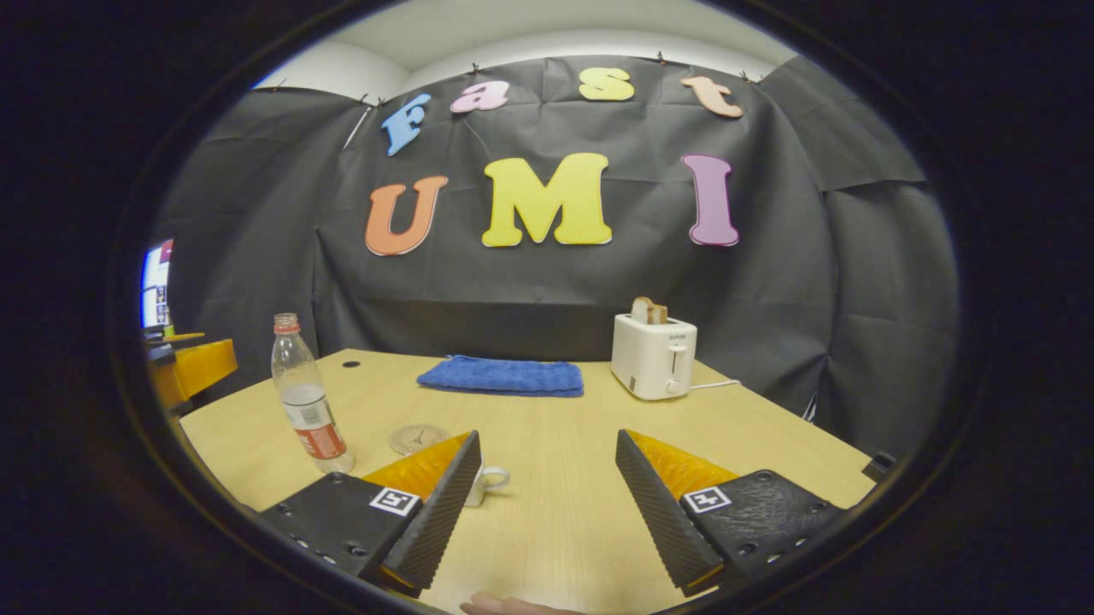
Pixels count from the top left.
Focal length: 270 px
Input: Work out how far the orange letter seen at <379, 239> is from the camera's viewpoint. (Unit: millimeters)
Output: 785 mm.
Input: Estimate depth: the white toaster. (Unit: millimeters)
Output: 479 mm.
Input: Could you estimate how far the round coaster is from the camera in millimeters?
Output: 320 mm.
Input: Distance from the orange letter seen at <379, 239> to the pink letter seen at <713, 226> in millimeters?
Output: 1041 mm.
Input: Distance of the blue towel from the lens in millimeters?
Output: 578 mm.
